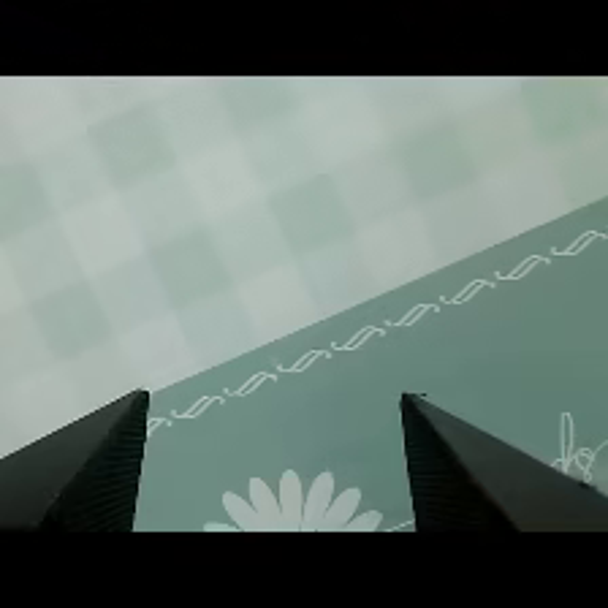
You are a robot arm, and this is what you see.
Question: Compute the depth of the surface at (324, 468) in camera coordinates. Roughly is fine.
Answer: approx. 393 mm

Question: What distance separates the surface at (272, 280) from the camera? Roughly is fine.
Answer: approx. 385 mm

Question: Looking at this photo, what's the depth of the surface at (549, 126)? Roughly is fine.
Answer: approx. 376 mm

